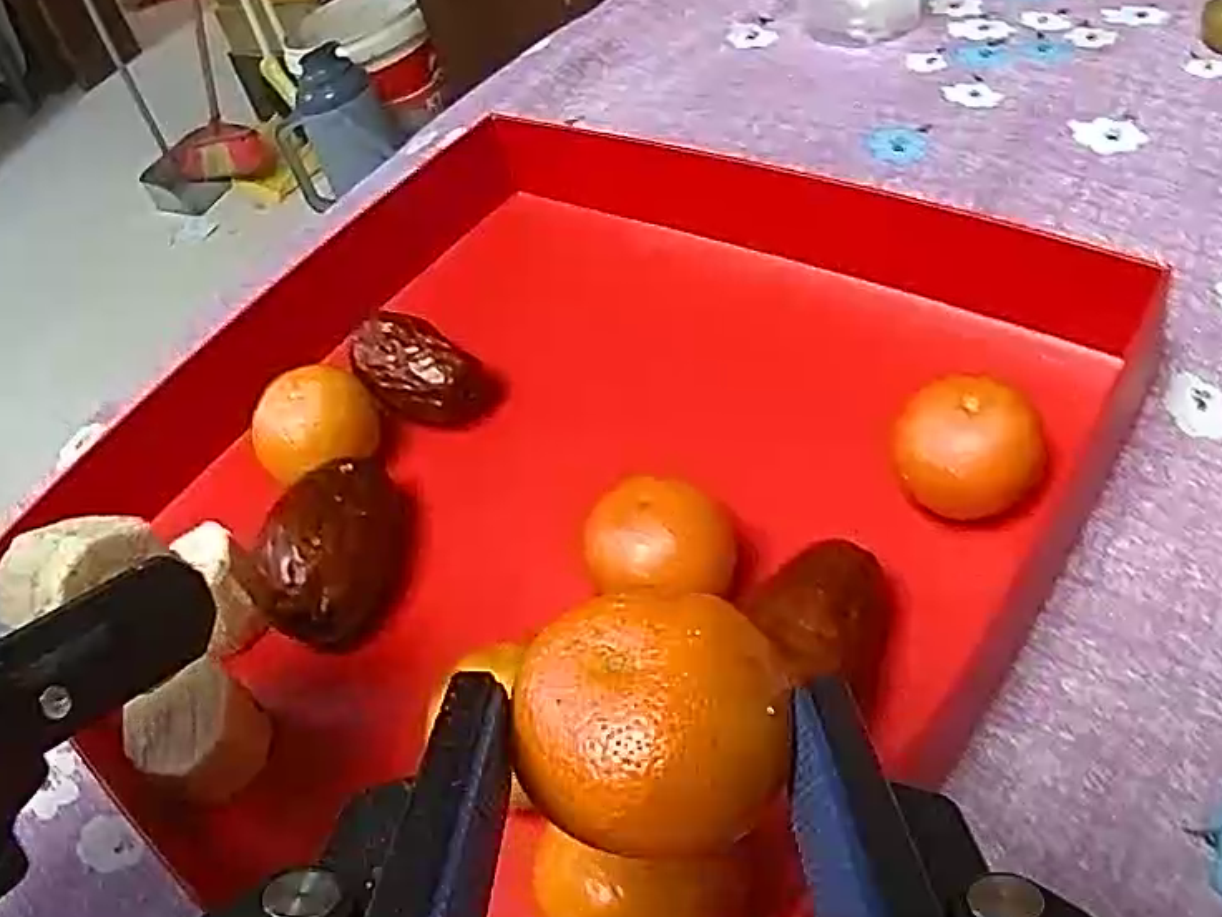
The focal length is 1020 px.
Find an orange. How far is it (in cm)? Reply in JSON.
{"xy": [650, 703], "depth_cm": 10.7}
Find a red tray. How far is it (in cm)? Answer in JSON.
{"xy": [714, 321], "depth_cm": 28.6}
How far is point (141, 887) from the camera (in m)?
0.199
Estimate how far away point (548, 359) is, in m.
0.291
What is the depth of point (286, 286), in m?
0.300
